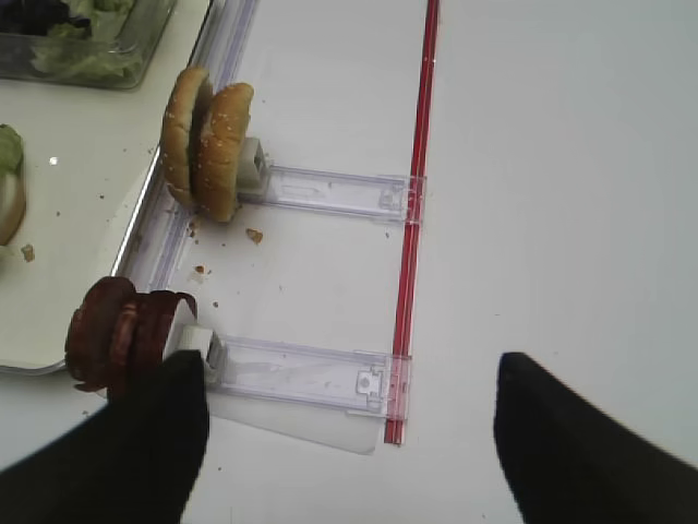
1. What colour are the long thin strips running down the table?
They are red.
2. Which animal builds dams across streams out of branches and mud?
The beaver
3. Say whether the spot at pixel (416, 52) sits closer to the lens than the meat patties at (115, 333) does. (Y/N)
N
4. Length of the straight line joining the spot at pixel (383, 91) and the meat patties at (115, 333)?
278 mm
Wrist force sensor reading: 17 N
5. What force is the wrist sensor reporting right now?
The wrist sensor is reporting 17 N.
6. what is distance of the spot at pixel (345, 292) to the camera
355 mm
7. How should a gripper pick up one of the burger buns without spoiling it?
Grip it gently by its sides with light pressure so the soft bread isn't squashed or torn.
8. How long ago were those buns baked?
The photo can't tell us when the buns were baked.
